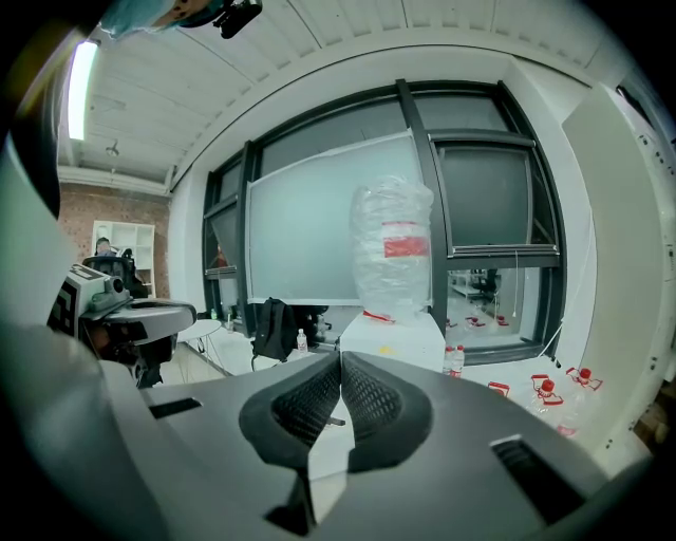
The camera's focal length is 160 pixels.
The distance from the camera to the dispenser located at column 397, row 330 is 511 mm.
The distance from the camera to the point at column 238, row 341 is 1539 mm.
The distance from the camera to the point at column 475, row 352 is 954 mm.
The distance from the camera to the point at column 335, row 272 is 1373 mm.
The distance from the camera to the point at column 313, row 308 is 1555 mm.
